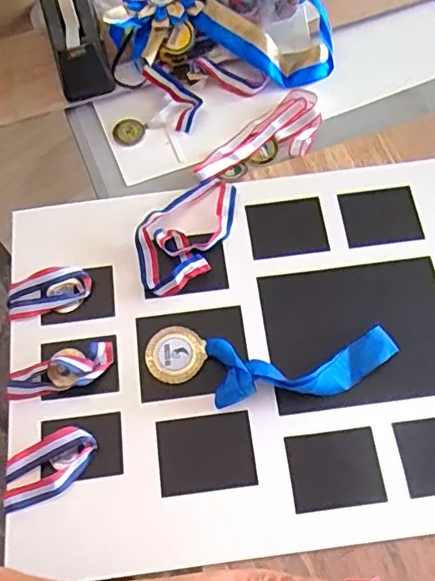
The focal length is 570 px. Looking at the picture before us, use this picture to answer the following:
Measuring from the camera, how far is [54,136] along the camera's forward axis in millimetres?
1280

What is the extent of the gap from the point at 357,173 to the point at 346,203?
50mm

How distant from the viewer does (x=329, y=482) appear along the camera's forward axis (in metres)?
0.654

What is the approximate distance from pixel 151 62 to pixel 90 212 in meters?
0.257

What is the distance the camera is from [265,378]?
0.676 meters

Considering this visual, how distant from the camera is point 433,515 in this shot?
0.631 metres

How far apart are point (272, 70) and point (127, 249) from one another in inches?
15.08

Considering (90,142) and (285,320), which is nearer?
(285,320)

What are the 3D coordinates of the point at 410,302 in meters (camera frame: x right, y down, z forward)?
(0.255, 0.016, 0.749)

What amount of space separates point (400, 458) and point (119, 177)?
54.6 cm

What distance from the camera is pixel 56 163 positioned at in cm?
135.6

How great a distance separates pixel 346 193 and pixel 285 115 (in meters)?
0.167

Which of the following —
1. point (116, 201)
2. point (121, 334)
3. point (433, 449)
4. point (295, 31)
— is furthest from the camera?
point (295, 31)

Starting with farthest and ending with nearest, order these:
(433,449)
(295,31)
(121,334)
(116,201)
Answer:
(295,31)
(116,201)
(121,334)
(433,449)

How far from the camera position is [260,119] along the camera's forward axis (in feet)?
2.917

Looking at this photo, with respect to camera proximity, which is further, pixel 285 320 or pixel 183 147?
pixel 183 147

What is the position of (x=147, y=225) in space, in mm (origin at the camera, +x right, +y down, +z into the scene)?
(-96, -88, 786)

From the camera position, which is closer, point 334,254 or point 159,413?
point 159,413

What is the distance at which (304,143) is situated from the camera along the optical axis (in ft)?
2.836

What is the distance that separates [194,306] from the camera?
0.751 metres

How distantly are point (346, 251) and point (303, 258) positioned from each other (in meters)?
0.060

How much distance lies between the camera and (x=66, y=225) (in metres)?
0.816

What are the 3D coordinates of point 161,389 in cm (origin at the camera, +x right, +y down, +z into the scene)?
(-6.9, 12.3, 70.8)
